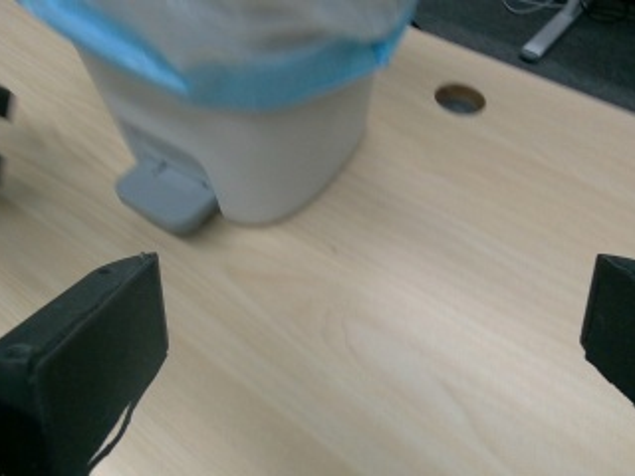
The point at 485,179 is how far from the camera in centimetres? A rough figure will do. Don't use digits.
Thirty-five centimetres.
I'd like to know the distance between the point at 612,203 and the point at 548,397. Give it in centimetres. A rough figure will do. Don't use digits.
Eighteen centimetres.
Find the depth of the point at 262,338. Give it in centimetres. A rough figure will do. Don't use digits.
Twenty-seven centimetres.
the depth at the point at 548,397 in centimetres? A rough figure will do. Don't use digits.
Twenty-five centimetres.
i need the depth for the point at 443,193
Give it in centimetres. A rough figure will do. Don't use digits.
Thirty-four centimetres.
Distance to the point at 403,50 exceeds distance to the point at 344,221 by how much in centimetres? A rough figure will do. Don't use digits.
Thirteen centimetres.
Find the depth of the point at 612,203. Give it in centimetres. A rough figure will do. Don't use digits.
Thirty-four centimetres.
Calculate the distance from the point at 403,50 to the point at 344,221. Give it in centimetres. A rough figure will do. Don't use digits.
Twenty-four centimetres.
